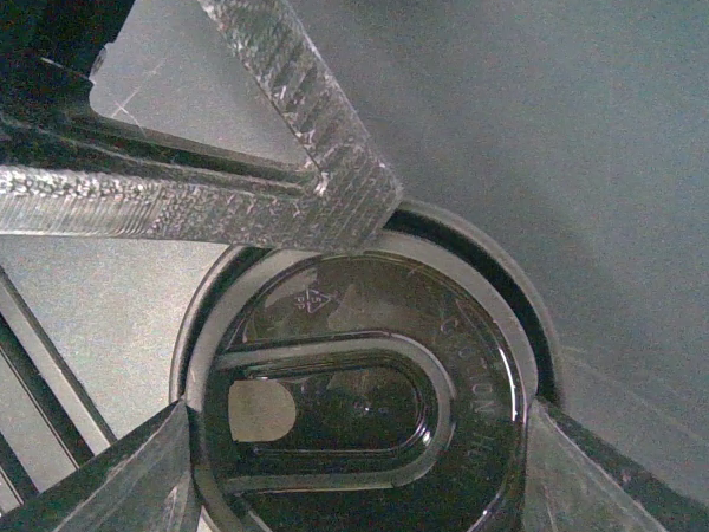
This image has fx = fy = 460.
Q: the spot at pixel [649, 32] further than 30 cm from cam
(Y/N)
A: N
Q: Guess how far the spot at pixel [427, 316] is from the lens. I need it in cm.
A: 8.6
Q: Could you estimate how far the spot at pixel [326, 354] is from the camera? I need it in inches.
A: 3.4
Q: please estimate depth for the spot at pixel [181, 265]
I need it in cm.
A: 20.2
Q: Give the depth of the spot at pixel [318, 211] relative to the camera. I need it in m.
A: 0.070
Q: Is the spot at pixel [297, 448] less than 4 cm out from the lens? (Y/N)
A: N
